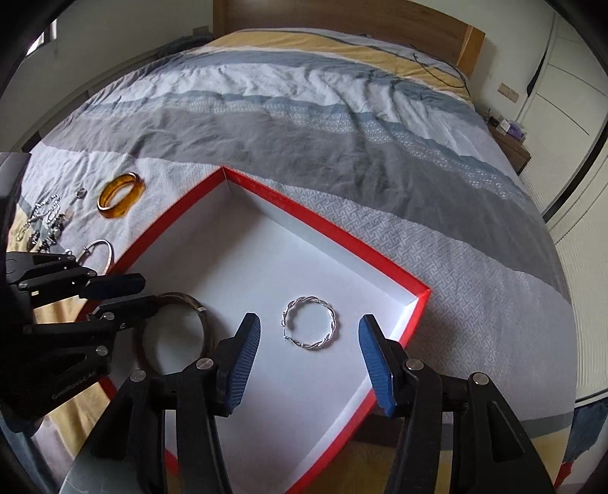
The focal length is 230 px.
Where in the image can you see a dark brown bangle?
[200,310]

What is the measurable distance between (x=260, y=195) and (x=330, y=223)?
6.8cm

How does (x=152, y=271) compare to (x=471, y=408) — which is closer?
(x=471, y=408)

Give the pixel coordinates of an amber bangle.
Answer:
(121,195)

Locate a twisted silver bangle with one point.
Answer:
(310, 323)

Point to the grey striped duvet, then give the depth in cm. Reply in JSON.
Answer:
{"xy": [323, 122], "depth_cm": 32.9}

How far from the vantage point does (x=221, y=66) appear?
564mm

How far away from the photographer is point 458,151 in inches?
14.09

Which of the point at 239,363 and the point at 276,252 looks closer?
the point at 239,363

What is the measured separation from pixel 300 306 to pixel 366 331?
8.2 cm

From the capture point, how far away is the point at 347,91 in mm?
445

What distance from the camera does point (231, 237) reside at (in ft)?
0.655

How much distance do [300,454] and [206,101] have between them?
22.12 inches

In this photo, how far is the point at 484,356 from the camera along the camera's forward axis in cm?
15.3

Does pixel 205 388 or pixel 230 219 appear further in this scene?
pixel 230 219

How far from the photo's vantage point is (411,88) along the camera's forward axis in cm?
61.5

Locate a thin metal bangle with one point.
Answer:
(100, 254)

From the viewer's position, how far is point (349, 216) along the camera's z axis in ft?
0.716

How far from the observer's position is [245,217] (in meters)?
0.209

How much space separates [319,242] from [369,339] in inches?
4.22

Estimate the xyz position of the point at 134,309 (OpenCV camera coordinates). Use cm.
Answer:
(-11.8, 3.4, 12.3)

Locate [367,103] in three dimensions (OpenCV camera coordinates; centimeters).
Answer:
(12.3, -33.2, 40.7)
